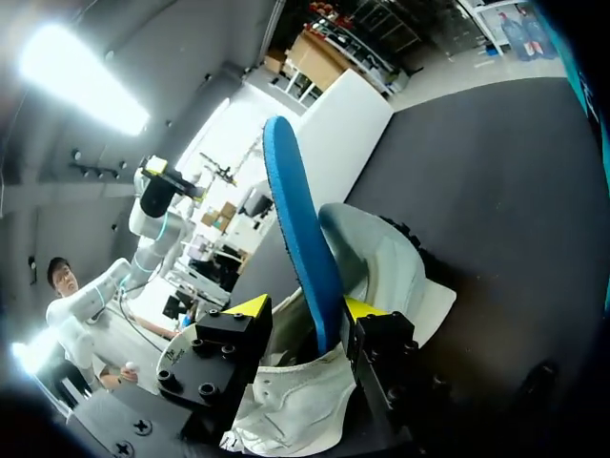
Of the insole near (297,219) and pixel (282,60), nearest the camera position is the insole near (297,219).
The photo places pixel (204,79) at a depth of 3.4 meters.
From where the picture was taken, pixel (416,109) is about 0.3 meters away.
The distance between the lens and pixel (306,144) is 0.3 meters.
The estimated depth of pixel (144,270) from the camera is 0.5 meters.
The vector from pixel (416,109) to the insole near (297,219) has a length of 0.4 meters.
